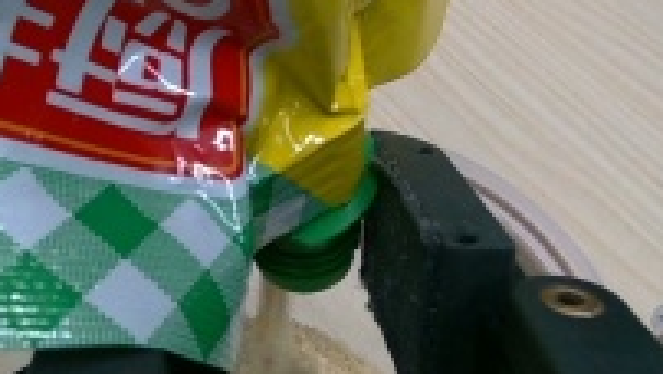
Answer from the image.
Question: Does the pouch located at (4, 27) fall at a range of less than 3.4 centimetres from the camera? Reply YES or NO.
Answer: NO.

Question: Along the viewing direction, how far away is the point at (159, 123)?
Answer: About 8.2 centimetres.

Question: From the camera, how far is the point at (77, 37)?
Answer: About 7.5 centimetres.

